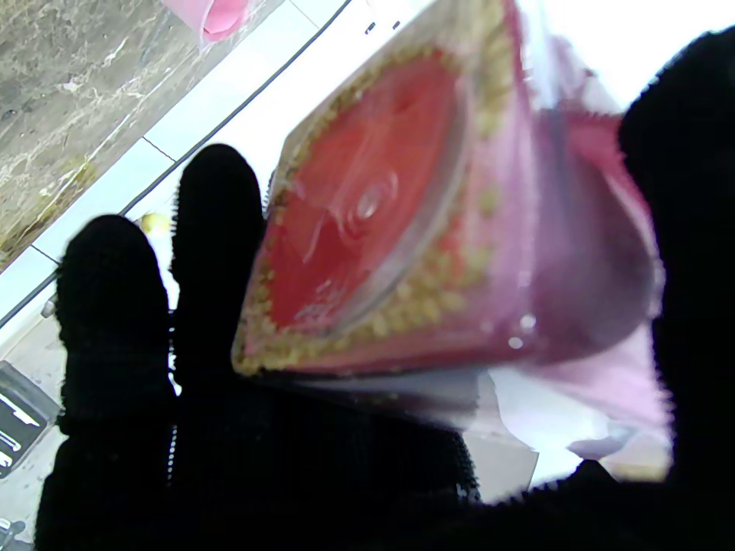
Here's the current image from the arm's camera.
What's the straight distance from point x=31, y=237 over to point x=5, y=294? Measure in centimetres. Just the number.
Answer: 13.3
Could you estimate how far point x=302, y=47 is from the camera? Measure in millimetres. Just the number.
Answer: 838
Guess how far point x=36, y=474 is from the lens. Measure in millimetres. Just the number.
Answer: 460
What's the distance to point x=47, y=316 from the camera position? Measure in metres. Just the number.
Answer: 0.511
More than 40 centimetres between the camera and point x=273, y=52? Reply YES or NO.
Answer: YES.
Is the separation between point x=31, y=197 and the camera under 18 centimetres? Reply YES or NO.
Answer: NO.
